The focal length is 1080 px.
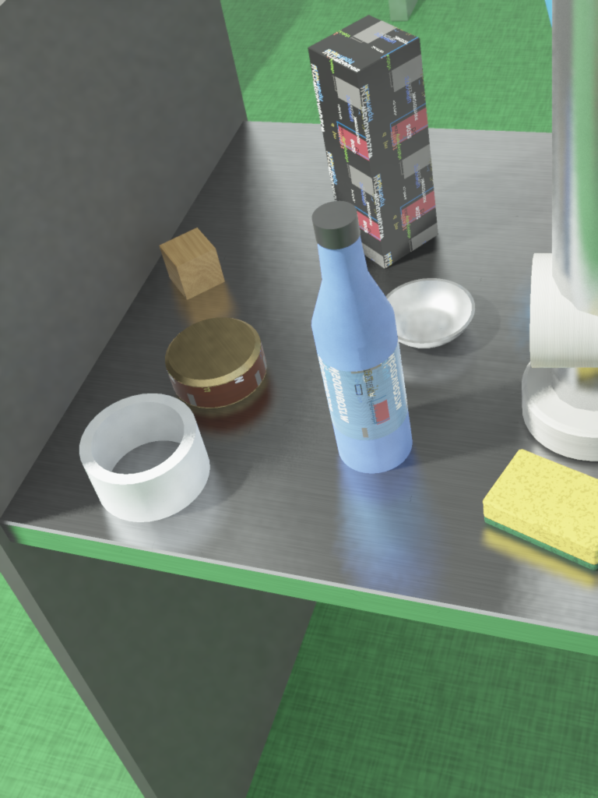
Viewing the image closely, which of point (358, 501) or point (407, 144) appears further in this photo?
point (407, 144)

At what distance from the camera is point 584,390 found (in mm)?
802

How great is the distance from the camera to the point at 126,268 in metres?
1.032

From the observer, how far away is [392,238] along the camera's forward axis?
1.005 meters

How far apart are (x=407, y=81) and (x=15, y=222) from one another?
34.6 centimetres

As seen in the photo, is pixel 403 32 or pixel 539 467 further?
pixel 403 32

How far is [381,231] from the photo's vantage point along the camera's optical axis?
991 mm

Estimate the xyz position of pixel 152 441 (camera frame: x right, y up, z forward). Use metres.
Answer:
(-0.124, -0.036, 0.917)

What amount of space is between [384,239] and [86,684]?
518mm

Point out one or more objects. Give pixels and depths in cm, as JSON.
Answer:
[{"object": "can", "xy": [216, 362], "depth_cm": 92.0}]

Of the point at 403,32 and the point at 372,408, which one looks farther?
the point at 403,32

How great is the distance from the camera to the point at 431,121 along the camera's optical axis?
2.621 metres

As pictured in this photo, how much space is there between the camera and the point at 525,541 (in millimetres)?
786

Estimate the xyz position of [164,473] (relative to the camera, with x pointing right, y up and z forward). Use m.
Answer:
(-0.103, -0.057, 0.827)

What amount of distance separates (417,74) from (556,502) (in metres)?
0.386

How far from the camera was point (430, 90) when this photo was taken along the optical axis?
106.91 inches

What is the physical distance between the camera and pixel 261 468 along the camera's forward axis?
877 mm

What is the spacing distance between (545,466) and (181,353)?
0.328 m
